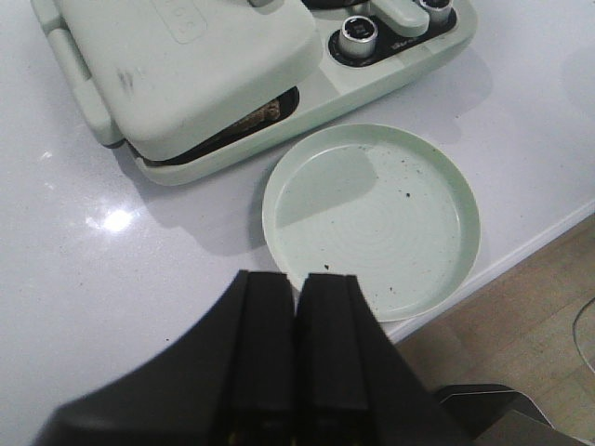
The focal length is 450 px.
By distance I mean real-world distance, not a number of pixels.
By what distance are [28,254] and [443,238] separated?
34.9 cm

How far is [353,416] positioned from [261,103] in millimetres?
297

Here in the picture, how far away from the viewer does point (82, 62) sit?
0.374 metres

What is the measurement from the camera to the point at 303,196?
1.337ft

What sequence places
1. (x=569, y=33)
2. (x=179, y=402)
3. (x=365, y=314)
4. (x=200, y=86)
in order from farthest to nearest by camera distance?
1. (x=569, y=33)
2. (x=200, y=86)
3. (x=365, y=314)
4. (x=179, y=402)

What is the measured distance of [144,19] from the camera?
13.72 inches

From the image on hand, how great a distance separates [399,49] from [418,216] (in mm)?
153

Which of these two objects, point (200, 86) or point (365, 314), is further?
point (200, 86)

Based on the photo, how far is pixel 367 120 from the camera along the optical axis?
0.452 meters

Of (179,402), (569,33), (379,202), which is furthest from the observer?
(569,33)

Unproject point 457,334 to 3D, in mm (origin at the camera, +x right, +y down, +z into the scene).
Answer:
(406, 338, 1168)

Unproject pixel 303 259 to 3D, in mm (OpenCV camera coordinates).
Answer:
(4, 48, 382)

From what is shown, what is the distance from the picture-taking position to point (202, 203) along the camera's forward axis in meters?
0.408

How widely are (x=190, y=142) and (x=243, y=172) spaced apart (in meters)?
0.094

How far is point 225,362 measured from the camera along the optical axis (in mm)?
75

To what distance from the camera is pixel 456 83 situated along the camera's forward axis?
0.478 metres

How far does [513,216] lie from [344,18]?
24.0 cm

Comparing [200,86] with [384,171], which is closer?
[200,86]

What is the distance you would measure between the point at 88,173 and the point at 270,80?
201 mm

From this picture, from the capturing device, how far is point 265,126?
14.75 inches

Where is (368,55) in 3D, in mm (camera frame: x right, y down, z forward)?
(63, -131, 408)

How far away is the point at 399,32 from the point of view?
1.265 ft

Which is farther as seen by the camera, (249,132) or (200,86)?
(249,132)
